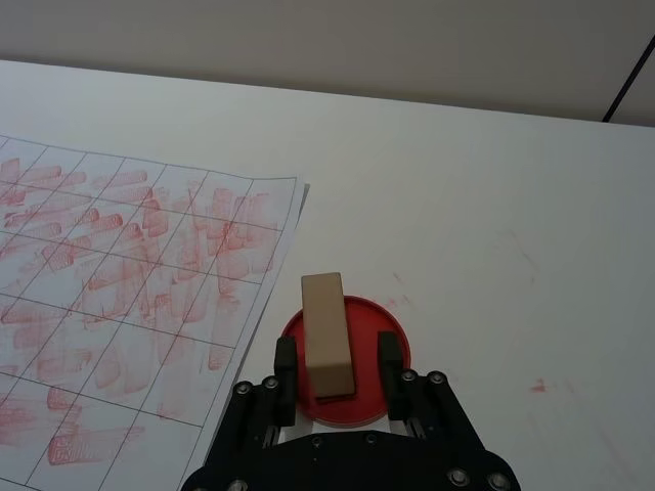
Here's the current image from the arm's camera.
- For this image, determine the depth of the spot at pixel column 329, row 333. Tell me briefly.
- It's about 16.7 cm away.
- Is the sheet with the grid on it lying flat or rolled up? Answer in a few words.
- Lying flat
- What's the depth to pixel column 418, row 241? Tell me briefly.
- Depth: 24.9 cm.
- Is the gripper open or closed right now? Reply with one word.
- Open
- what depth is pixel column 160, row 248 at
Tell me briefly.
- Approximately 24.9 cm.
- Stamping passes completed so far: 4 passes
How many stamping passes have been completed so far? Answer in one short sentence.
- So far, 4 stamping passes have been completed.
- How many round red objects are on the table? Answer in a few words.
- Just one
